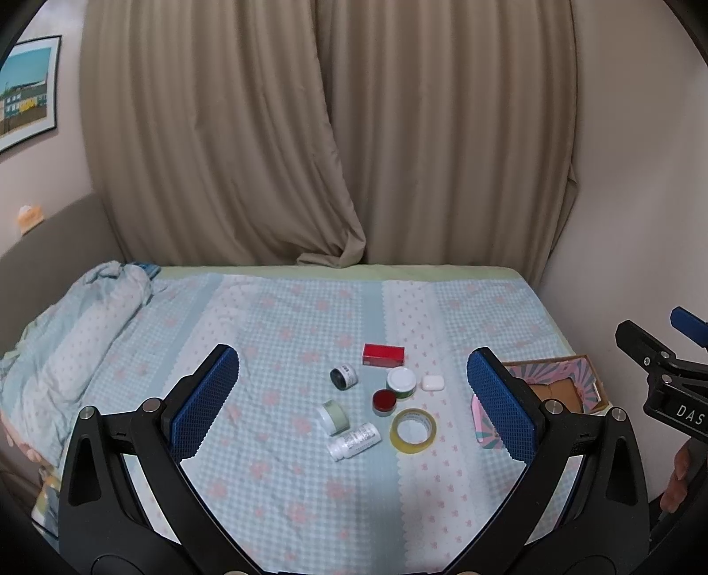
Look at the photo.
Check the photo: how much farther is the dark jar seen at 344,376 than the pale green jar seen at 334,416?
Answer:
92 millimeters
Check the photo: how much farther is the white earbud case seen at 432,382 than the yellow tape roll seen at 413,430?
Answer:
88 millimeters
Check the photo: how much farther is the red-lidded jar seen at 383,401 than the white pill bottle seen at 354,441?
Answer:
82 millimeters
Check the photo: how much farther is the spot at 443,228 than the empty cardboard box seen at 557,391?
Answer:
492 millimeters
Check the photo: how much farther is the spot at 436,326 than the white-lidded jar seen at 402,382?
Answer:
198 millimeters
